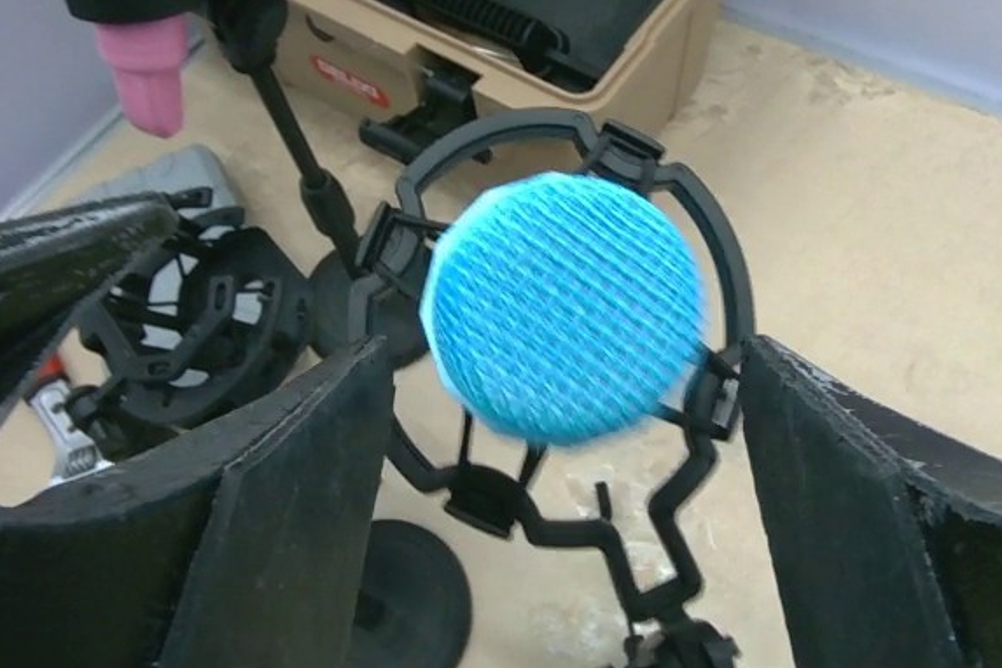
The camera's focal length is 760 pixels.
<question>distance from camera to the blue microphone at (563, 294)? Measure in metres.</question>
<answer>About 0.118 m from the camera.</answer>
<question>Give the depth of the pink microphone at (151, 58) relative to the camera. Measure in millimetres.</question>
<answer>Roughly 290 mm from the viewpoint.</answer>
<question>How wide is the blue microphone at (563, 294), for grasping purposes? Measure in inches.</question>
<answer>Best guess: 1.7 in.</answer>
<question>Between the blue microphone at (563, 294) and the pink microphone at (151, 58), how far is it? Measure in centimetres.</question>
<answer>~24.9 cm</answer>
